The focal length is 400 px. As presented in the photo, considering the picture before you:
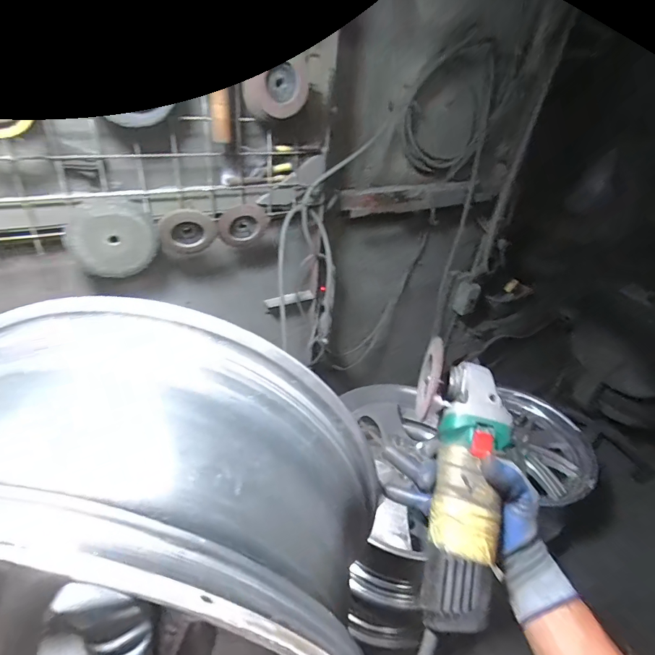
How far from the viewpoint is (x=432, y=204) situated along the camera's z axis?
0.96 m

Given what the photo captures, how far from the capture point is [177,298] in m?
0.78

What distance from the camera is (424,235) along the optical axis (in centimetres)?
104.6

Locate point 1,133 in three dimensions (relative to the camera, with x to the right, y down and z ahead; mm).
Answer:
(-403, -240, 498)

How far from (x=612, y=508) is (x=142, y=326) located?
1.56 metres

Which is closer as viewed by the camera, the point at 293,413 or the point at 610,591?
the point at 293,413

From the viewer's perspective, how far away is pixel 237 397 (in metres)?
0.35

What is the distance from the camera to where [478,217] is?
3.594 ft

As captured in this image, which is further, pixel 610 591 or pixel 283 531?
pixel 610 591

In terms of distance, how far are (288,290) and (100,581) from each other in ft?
2.41

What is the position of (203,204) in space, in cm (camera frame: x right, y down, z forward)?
(-20.7, -20.6, 67.4)

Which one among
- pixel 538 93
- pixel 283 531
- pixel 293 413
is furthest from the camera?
pixel 538 93

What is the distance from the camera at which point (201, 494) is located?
0.27 m

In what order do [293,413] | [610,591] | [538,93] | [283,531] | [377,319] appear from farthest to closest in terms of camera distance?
[610,591]
[377,319]
[538,93]
[293,413]
[283,531]

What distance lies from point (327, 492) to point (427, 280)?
0.85 metres

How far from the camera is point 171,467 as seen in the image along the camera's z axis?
11.03 inches

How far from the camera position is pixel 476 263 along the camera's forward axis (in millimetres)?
1138

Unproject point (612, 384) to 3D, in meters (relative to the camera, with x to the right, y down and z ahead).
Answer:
(0.964, 0.192, 1.362)

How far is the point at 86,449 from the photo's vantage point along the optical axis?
10.82 inches

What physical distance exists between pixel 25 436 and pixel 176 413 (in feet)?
0.31

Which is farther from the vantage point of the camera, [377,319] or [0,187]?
[377,319]

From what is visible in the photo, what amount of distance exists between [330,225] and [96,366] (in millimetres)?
672

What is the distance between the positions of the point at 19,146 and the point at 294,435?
1.692ft
